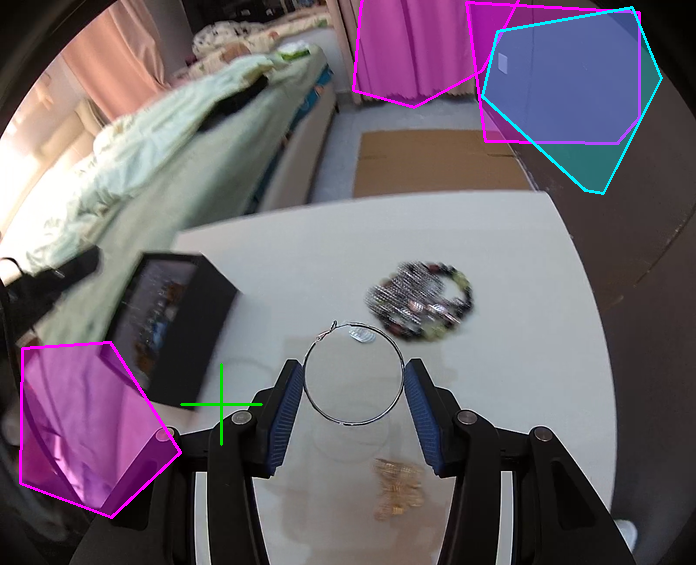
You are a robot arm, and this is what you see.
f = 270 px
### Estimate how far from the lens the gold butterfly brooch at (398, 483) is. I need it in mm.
around 132 millimeters

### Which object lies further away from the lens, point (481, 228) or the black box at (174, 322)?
point (481, 228)

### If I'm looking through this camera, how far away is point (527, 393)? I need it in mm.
around 139 millimeters

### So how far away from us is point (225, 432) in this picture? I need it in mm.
around 64 millimeters

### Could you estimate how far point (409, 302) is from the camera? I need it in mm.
around 182 millimeters

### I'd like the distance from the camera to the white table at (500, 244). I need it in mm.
around 192 millimeters

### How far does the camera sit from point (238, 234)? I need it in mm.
around 268 millimeters

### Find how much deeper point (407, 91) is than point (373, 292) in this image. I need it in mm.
around 926 millimeters

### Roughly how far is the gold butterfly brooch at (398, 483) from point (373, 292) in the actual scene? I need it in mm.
around 133 millimeters

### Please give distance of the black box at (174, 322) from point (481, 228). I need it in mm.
around 251 millimeters

